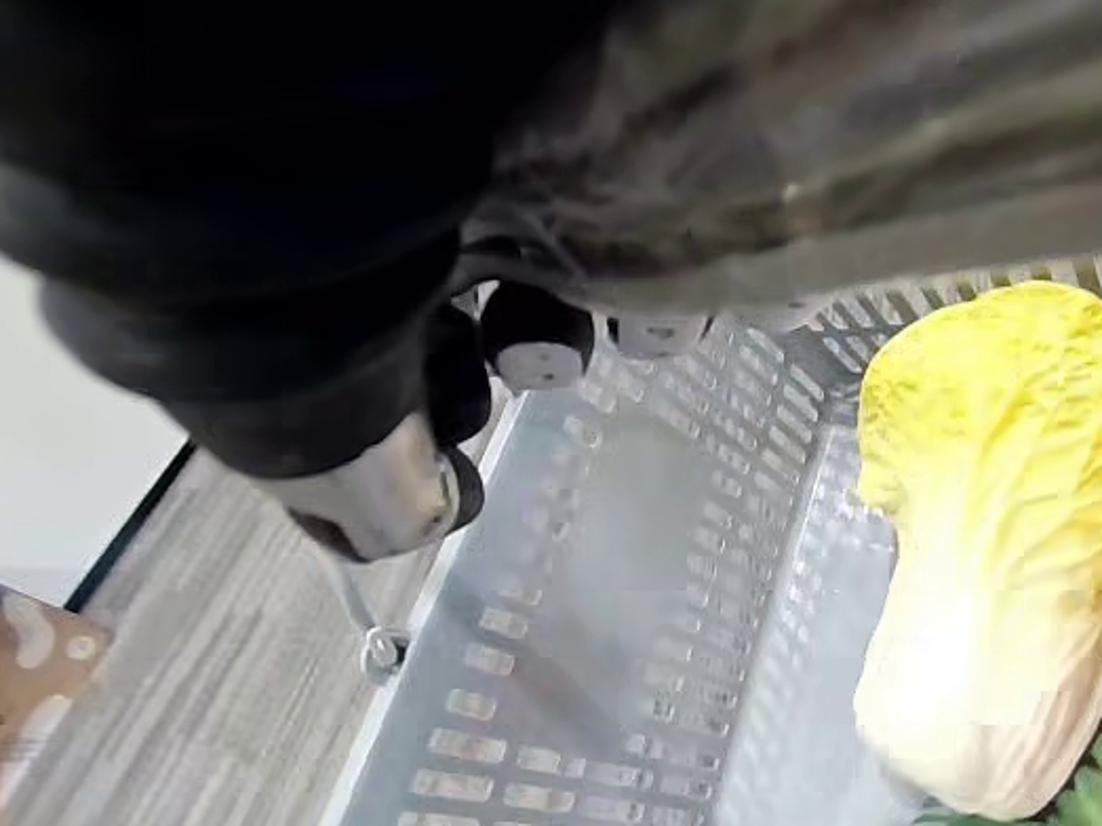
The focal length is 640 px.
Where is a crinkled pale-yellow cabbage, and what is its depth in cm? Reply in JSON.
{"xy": [989, 386], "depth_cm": 21.3}
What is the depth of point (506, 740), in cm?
21.0
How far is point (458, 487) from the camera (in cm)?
10.6
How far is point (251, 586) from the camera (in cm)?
112.3
